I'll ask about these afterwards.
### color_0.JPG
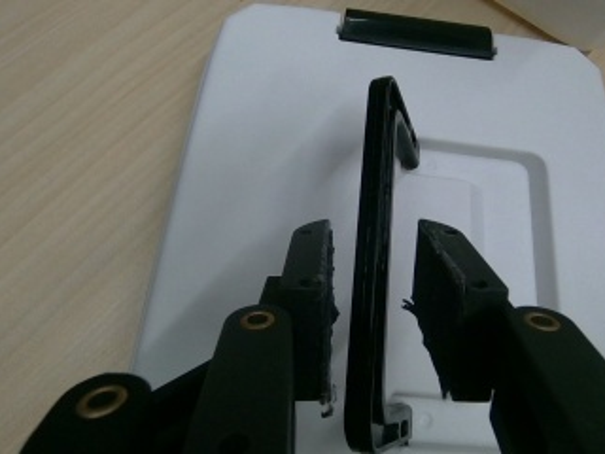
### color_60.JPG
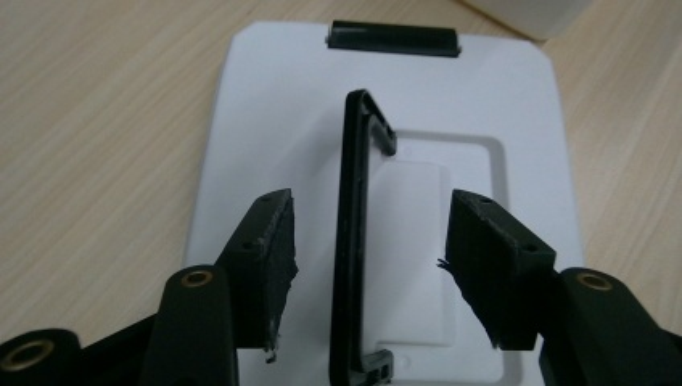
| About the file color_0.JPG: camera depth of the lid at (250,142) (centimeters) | 15.9 |
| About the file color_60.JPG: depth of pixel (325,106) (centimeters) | 17.0 |
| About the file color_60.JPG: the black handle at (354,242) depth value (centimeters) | 11.0 |
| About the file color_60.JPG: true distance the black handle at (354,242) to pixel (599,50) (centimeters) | 22.1 |
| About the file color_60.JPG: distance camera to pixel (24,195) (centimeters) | 18.4 |
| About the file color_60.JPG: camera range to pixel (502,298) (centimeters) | 7.5 |
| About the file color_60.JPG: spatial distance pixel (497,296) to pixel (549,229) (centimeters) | 10.0 |
